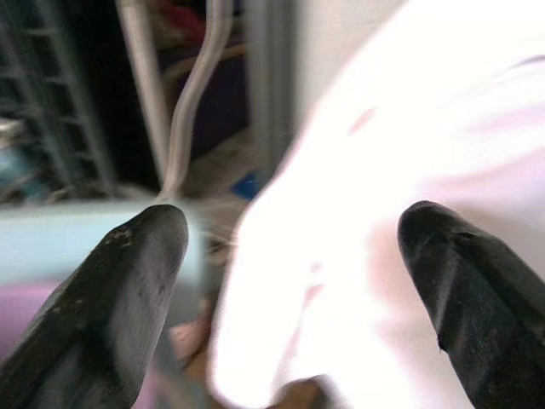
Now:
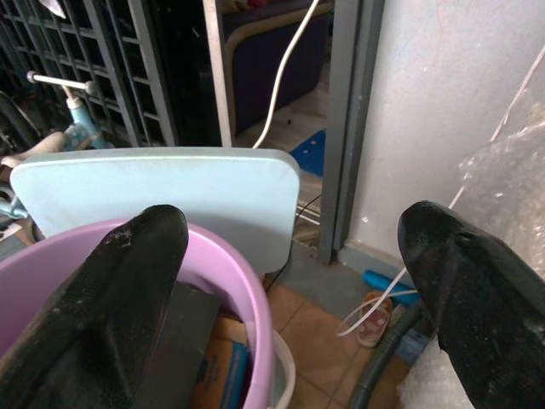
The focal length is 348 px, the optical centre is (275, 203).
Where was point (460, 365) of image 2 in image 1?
on the gripper
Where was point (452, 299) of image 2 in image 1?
on the gripper
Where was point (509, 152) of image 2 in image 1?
hidden
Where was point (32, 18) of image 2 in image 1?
out of view
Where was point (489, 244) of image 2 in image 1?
on the gripper
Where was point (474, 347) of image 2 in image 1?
on the gripper
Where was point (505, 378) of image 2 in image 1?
on the gripper
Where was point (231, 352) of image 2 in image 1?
out of view
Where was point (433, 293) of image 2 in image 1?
on the gripper
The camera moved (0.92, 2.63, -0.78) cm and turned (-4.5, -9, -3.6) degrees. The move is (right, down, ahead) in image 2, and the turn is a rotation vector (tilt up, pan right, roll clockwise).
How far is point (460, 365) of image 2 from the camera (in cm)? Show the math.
Same point in image 1: it moves with the camera, so can't triangulate
Estimated depth: about 7.5 cm
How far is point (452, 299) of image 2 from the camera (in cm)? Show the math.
Same point in image 1: it moves with the camera, so can't triangulate
Estimated depth: about 7.6 cm
